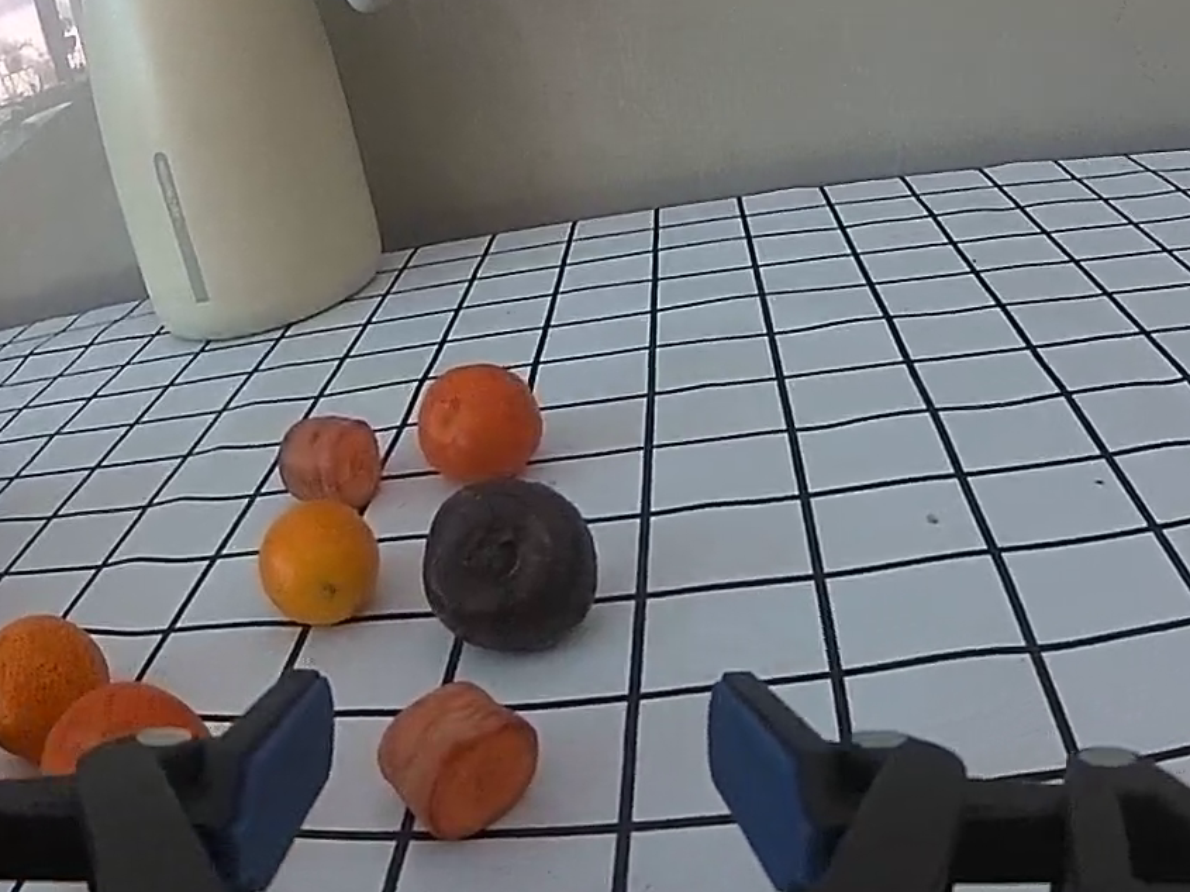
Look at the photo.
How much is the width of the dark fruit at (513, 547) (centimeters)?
4.3 cm
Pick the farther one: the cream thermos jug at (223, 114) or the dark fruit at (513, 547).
the cream thermos jug
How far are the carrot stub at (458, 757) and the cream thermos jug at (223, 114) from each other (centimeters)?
38.5 cm
